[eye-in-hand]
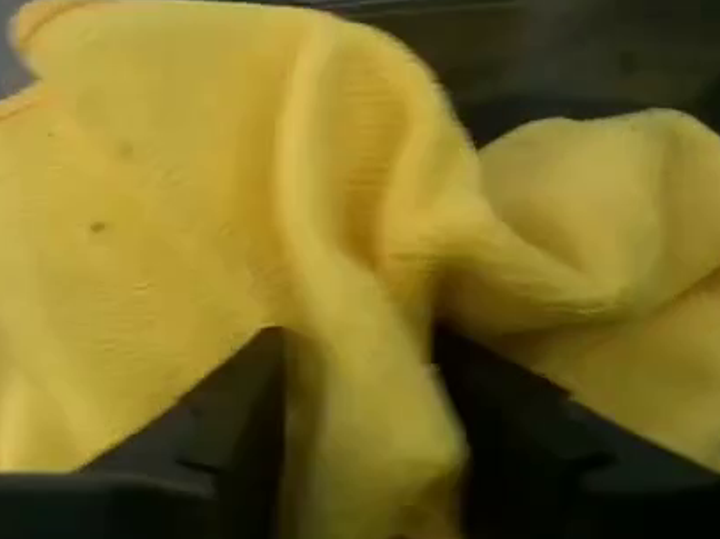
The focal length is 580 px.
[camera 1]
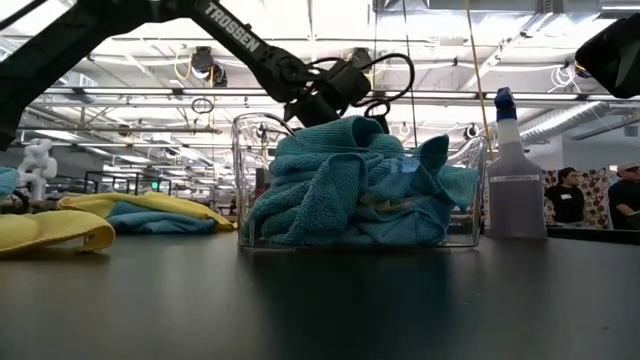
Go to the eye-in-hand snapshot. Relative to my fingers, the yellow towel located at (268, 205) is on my left.
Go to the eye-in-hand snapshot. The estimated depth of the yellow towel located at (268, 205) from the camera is 10.1cm.
